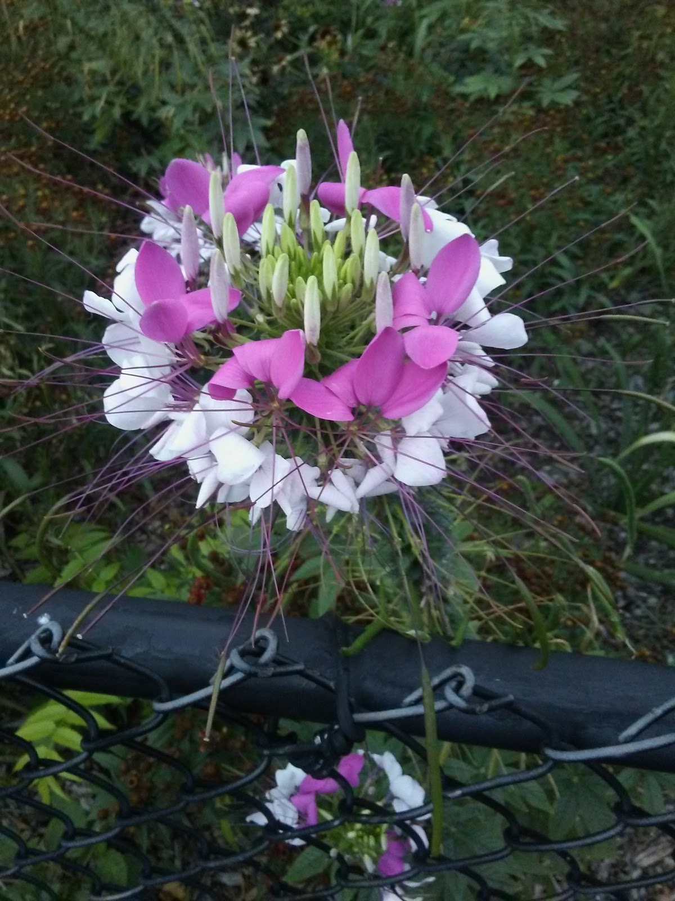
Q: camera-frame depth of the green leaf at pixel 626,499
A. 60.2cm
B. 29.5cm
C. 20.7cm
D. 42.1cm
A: A
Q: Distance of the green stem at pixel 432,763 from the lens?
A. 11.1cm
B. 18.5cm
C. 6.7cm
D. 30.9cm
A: D
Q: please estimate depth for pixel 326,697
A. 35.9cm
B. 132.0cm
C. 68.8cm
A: A
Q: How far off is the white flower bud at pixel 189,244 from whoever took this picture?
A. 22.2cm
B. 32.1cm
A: B
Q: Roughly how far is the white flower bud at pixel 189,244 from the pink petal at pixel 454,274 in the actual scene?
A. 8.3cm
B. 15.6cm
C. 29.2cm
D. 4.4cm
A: A
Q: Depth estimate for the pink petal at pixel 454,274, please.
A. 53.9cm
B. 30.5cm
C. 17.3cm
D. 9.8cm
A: B
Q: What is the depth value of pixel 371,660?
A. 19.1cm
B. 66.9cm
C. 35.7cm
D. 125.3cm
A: C
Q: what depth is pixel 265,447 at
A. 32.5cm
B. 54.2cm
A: A
